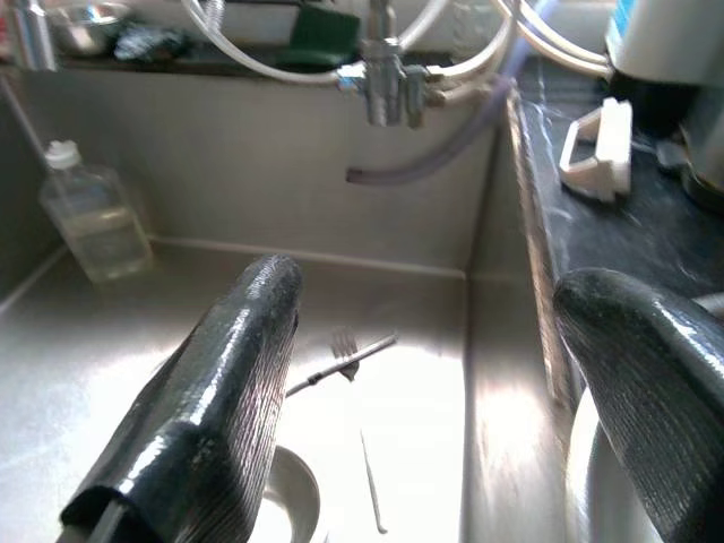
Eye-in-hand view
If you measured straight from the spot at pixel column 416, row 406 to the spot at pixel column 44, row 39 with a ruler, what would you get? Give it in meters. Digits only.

0.381

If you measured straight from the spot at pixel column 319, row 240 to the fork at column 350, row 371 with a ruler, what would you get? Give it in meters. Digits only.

0.172

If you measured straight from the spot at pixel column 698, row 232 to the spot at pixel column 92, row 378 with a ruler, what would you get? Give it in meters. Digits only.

0.501

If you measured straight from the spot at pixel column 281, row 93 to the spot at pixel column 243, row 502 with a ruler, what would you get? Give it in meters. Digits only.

0.417

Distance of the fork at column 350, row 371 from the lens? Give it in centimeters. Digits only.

43.8

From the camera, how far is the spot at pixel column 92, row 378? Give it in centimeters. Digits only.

44.3

